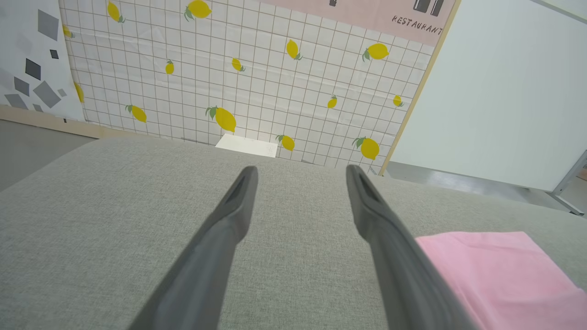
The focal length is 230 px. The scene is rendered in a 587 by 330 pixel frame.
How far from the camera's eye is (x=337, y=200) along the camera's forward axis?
1.023ft

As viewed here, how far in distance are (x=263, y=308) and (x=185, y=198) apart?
5.98 inches

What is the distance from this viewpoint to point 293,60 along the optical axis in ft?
2.472

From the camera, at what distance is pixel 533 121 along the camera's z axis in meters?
1.015

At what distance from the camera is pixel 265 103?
0.829 metres

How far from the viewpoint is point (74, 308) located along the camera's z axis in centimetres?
15.0

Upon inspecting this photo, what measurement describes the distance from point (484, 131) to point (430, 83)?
1.308 ft

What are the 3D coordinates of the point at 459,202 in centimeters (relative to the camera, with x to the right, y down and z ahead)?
(29.6, 8.0, 38.6)

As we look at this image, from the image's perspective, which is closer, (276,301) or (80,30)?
(276,301)

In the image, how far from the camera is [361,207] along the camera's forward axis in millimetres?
81

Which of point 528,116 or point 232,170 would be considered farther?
point 528,116

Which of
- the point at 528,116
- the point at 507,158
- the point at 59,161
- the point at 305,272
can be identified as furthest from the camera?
the point at 507,158

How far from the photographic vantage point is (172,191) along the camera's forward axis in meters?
0.269

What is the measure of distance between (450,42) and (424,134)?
400 mm

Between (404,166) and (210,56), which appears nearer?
(210,56)

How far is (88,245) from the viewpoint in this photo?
19.3cm

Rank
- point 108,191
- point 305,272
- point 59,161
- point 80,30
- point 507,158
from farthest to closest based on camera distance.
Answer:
1. point 507,158
2. point 80,30
3. point 59,161
4. point 108,191
5. point 305,272

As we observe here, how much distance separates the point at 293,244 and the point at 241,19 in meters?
0.717

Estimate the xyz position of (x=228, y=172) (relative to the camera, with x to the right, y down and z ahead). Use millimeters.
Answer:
(-93, 22, 328)

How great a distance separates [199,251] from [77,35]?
3.429 feet

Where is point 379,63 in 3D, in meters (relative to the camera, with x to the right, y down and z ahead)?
(0.297, -0.315, 0.752)

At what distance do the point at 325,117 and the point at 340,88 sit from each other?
11.9 cm

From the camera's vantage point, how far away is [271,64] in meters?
0.760
